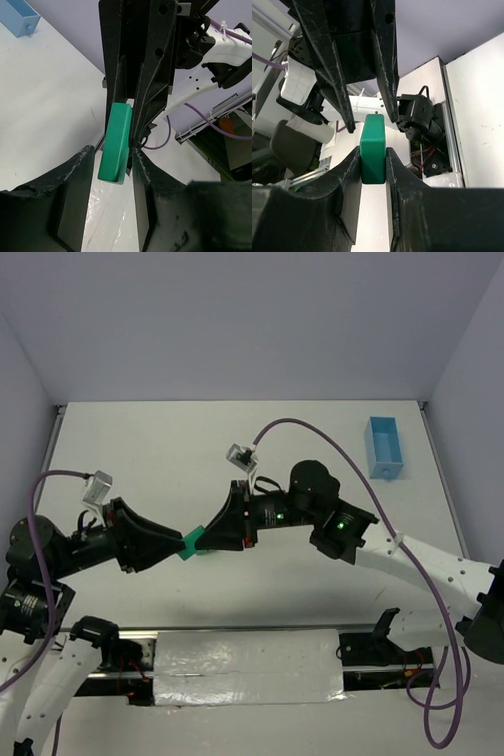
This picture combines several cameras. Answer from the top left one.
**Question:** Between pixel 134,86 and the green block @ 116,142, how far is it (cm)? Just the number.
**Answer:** 6.2

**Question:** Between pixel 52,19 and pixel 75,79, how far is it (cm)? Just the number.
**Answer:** 30.5

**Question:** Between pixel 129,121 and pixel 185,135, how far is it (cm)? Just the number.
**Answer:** 80.9

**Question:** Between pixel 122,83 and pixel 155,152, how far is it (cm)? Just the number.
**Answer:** 62.1

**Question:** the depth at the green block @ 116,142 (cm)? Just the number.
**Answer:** 15.3

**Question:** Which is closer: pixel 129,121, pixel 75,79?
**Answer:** pixel 129,121

